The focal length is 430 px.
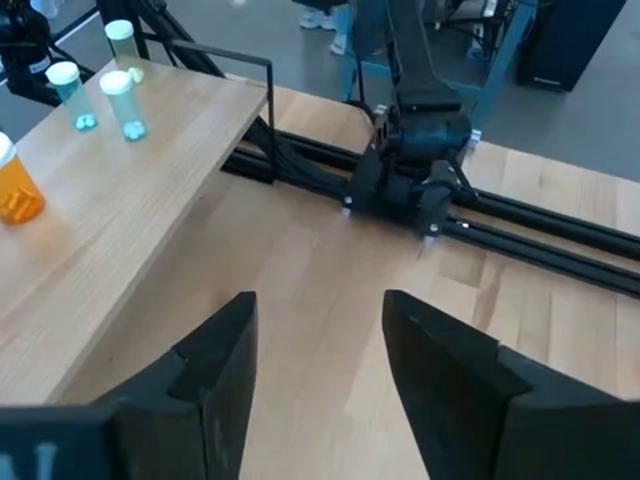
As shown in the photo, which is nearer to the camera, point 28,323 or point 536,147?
point 28,323

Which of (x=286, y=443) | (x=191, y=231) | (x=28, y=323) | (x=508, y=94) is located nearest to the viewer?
(x=28, y=323)

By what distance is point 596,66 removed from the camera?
2260mm

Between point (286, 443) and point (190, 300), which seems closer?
point (286, 443)

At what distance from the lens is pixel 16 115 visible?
70.57 inches

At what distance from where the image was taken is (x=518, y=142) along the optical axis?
188.2cm

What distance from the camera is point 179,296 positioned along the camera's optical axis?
47.3 cm

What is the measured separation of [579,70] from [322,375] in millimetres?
2176

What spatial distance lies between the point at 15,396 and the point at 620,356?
54.0 centimetres

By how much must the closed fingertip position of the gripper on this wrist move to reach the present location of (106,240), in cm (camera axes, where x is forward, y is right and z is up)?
(22.4, -17.3, 1.7)

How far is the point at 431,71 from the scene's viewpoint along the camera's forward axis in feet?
1.577

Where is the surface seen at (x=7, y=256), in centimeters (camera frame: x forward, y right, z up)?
(32.0, -24.6, -1.3)

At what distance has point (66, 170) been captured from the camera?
1.235 ft

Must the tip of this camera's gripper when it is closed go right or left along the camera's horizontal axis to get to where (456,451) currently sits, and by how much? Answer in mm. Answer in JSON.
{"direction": "right", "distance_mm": 21}

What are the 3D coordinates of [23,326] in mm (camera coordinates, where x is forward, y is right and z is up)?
(288, -209, -61)

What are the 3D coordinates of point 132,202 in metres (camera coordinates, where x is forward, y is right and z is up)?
(0.359, -0.160, 0.033)

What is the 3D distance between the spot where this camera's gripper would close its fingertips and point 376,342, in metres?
0.362

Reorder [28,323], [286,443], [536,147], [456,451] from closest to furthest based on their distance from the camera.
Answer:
1. [456,451]
2. [28,323]
3. [286,443]
4. [536,147]

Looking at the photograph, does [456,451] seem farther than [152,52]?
No

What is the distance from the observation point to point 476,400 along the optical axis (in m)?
0.068

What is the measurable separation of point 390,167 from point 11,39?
0.573 m

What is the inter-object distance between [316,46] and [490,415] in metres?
2.336

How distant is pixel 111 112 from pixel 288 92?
0.335m

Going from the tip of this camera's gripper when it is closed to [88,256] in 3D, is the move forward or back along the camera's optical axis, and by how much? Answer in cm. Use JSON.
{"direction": "forward", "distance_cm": 21.5}

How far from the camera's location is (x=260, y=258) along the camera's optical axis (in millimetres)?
509

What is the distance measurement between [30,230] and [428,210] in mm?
414

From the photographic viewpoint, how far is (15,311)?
29.4 centimetres
